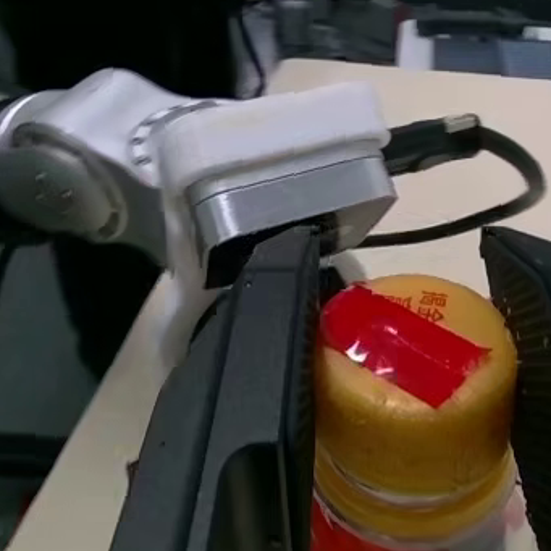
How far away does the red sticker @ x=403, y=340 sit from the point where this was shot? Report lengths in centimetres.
8 cm.
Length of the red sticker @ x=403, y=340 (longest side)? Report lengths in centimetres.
2 cm.
